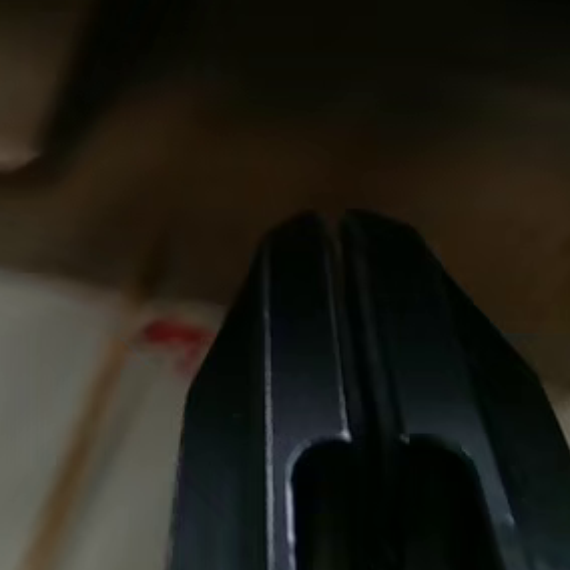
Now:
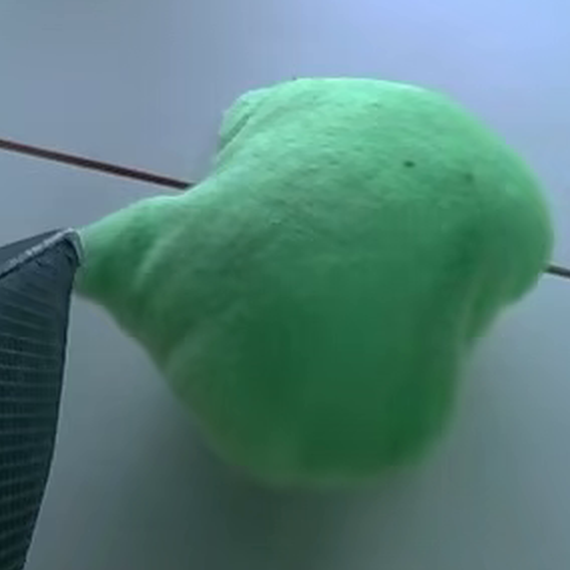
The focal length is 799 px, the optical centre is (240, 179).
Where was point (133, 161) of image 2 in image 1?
out of view
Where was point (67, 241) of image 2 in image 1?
on the gripper
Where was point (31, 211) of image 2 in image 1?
out of view
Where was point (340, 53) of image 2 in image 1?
out of view
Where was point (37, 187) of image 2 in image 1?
out of view
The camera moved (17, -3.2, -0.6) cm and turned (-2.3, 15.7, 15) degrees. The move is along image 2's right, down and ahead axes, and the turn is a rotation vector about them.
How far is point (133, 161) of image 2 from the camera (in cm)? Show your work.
Same point in image 1: out of view, so can't triangulate
Depth ≈ 19.2 cm
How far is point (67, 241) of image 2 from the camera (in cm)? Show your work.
Same point in image 1: it moves with the camera, so can't triangulate
Depth ≈ 10.3 cm
